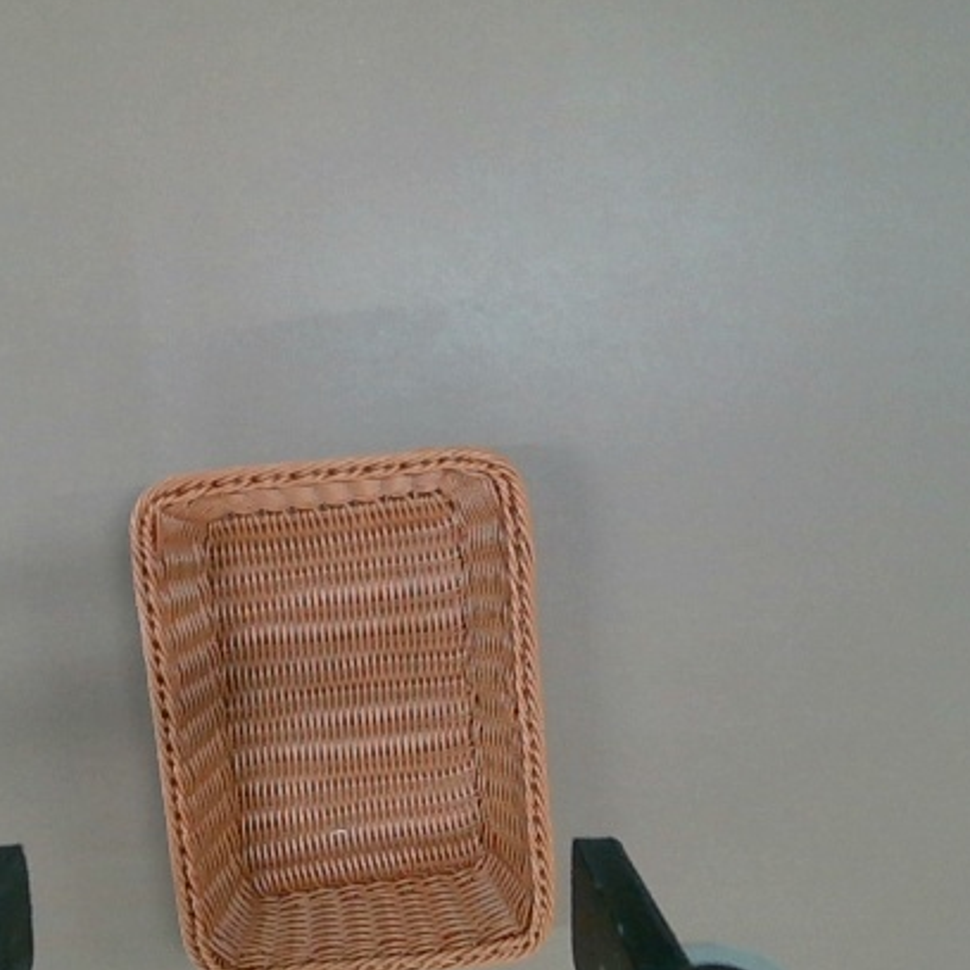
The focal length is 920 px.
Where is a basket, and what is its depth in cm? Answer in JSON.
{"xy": [338, 612], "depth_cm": 63.1}
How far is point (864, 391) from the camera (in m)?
0.611
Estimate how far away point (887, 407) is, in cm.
61.2
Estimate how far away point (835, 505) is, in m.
0.621
